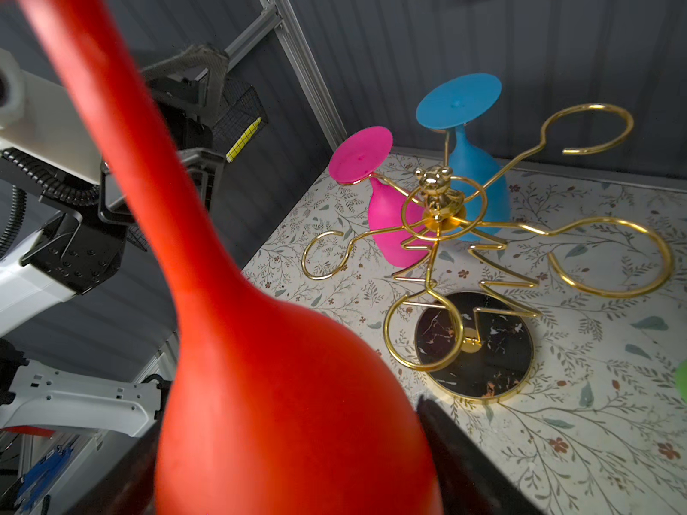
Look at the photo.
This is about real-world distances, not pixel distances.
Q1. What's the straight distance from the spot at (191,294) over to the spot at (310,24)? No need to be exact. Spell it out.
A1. eight hundred forty millimetres

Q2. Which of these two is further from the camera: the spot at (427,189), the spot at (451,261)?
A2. the spot at (451,261)

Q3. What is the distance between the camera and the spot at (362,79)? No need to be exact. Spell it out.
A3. seven hundred twenty-seven millimetres

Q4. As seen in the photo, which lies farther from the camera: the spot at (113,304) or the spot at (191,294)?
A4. the spot at (113,304)

